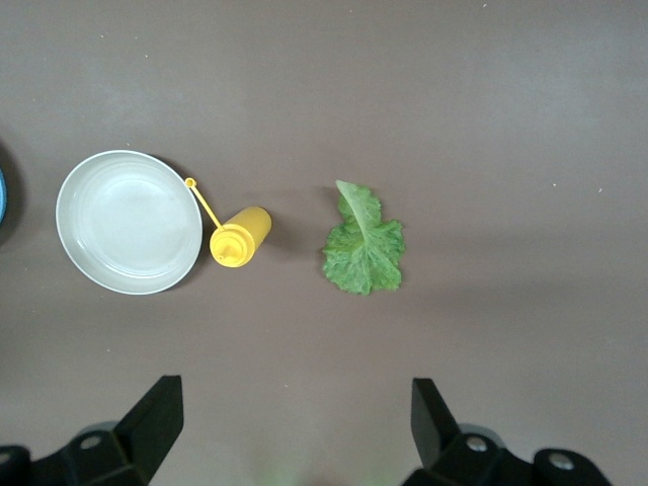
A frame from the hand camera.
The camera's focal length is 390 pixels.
Q: For this image, determine the depth of the point at <580, 99>.
A) 8.6 inches B) 13.1 inches C) 20.0 inches
A: C
Q: the depth at the point at <424, 154>?
A) 12.3 inches B) 34.6 inches C) 20.7 inches
A: C
Q: From this vantage point, how far off is the point at <402, 284>?
A) 13.2 inches B) 22.3 inches
A: B
Q: Give the depth of the point at <549, 398> relative to the camera.
A) 180.0 inches B) 91.7 inches C) 46.7 inches D) 23.8 inches
A: D
Q: Range to the point at <56, 424>?
A) 35.2 inches B) 24.6 inches
A: B
Q: does the camera sit more than 10 inches from the point at <198, 433>
A) No B) Yes
A: B
Q: I want to know how far the point at <304, 130> is from the point at <424, 154>.
A) 3.5 inches B) 2.0 inches C) 6.5 inches
A: C
Q: Find the distance between the point at <304, 130> and the camera.
A) 10.2 inches B) 20.4 inches C) 5.1 inches D) 2.5 inches
A: B
